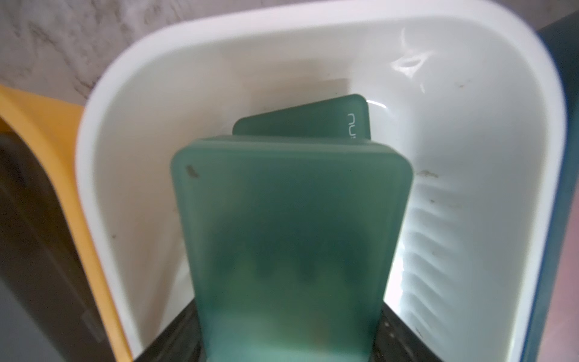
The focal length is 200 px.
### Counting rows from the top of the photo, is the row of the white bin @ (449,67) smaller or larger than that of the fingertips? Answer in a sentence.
The row number is smaller for the white bin @ (449,67).

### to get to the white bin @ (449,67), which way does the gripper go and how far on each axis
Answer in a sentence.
Your fingertips get to the white bin if you move the hand 54 mm right, 91 mm up and 15 mm forward.

